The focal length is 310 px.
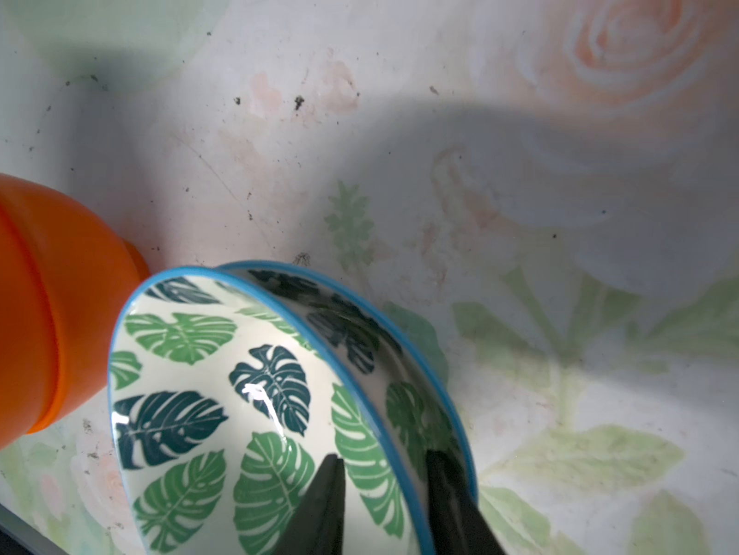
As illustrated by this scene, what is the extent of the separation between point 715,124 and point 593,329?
0.07 m

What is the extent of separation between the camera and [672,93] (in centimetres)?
9.6

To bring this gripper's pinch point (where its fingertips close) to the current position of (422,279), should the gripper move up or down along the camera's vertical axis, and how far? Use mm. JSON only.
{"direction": "up", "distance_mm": 53}

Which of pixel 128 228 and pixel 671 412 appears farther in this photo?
pixel 128 228

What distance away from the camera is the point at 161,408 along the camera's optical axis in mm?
124

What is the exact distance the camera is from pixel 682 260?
10.1cm

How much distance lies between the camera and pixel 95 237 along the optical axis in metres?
0.14

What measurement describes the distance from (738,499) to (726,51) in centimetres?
14.0

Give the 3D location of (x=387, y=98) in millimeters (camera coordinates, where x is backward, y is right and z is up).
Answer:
(-124, 7, 65)

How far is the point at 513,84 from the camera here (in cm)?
10.9

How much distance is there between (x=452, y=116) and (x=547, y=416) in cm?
11.6

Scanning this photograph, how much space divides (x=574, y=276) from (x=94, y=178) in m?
0.25

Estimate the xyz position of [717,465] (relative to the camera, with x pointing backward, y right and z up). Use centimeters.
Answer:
(-10.7, 12.6, -6.3)

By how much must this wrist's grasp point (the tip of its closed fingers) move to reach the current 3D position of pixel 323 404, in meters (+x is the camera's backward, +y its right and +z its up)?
(-0.044, -0.023, 0.001)

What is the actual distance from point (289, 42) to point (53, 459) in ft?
1.13

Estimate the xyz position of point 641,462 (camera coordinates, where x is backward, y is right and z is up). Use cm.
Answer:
(-11.5, 10.4, -6.6)

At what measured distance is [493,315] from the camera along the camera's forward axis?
0.12 metres

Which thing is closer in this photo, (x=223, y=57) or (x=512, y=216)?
(x=512, y=216)

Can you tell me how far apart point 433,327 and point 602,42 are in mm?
107

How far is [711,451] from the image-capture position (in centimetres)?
10.7

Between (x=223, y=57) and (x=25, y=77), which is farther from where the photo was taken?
(x=25, y=77)

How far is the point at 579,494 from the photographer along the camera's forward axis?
124 mm

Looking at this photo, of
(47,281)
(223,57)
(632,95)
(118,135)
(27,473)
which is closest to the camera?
(632,95)

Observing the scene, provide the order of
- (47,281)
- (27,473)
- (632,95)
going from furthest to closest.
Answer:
(27,473) → (47,281) → (632,95)

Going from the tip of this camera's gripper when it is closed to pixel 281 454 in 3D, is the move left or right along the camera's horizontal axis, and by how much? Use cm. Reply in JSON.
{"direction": "left", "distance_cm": 4.4}

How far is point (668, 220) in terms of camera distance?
0.331ft

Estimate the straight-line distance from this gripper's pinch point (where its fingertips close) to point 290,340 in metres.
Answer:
0.06
